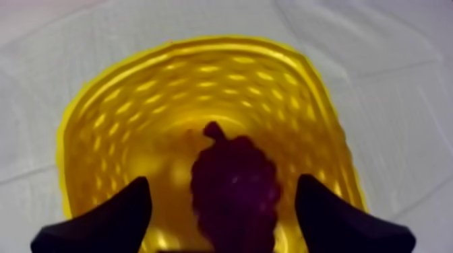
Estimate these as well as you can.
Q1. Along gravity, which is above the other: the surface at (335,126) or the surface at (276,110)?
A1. It's the surface at (335,126).

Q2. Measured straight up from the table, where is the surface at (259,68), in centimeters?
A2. It's 7.5 centimeters up.

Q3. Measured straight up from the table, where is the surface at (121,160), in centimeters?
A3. It's 2.2 centimeters up.

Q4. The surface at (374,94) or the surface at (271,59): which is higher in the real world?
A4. It's the surface at (271,59).

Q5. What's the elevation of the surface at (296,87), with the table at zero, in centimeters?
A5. Its height is 7.9 centimeters.

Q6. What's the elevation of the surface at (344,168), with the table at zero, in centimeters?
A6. It's 9.3 centimeters up.

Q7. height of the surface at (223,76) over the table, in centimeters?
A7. It's 5.7 centimeters up.

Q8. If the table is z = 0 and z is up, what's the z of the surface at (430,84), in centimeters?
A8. Its height is 0.0 centimeters.

